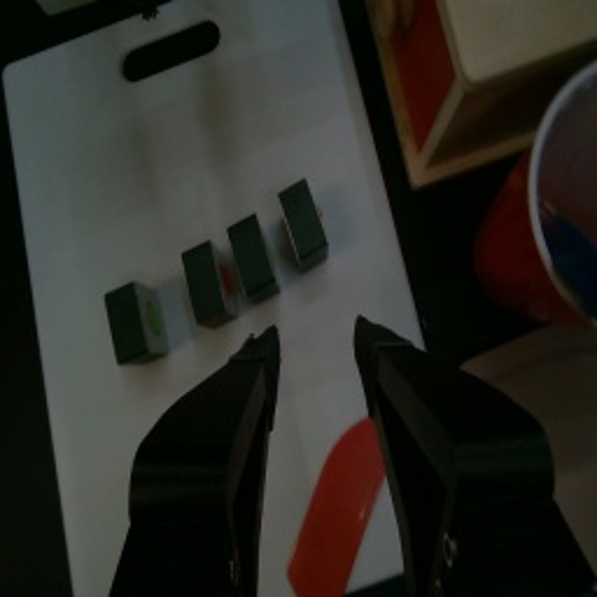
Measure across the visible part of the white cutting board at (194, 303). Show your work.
Real size: about 27.2 cm
Opposite edges: (37, 325), (404, 274)
Size in the image = sqrt((404 - 37)^2 + (325 - 274)^2) = 371 px
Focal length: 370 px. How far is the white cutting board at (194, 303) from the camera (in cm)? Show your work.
Distance from the camera = focal length * real size / size in the image = 370 * 27.2 / 371 = 27.1 cm
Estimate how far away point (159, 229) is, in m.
0.27
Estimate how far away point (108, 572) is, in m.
0.25
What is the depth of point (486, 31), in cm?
18.1
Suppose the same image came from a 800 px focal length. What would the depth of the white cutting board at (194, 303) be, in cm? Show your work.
Distance from the camera = focal length * real size / size in the image = 800 * 27.2 / 371 = 58.7 cm
